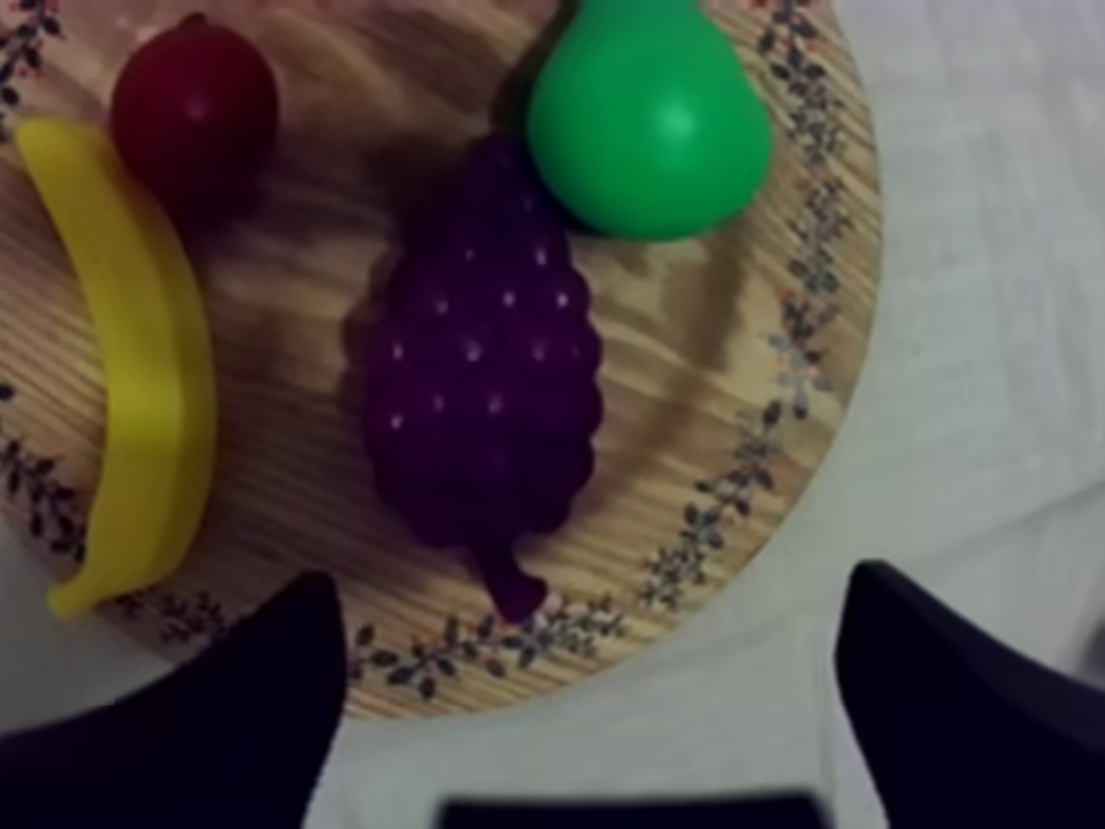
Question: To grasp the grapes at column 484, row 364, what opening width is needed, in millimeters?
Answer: About 63 mm.

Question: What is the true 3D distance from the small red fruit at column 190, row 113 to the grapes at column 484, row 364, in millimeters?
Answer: Approximately 104 mm.

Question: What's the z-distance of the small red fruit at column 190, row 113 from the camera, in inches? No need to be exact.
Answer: Roughly 8 in from the viewpoint.

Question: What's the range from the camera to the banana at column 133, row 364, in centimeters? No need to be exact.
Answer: It's roughly 21 cm from the lens.

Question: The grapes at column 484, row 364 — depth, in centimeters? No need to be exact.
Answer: Approximately 22 cm.

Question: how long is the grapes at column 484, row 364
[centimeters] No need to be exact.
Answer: I'd put the grapes at column 484, row 364 at 13 cm.

